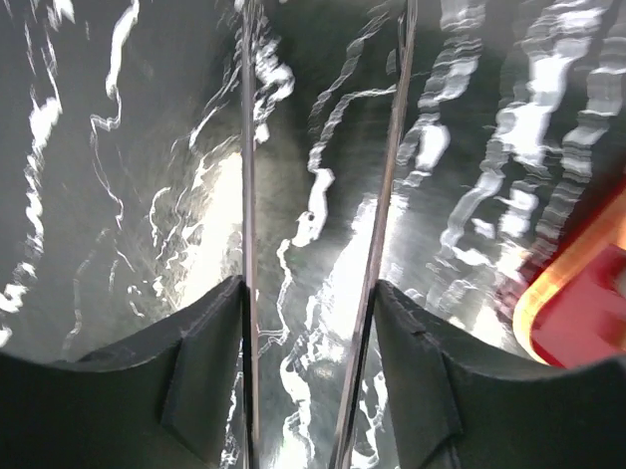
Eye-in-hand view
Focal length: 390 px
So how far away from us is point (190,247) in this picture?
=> 259 millimetres
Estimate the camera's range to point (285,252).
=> 259 millimetres
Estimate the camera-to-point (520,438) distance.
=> 52 millimetres
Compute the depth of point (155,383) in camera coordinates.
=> 66 millimetres
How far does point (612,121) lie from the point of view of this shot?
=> 239 millimetres
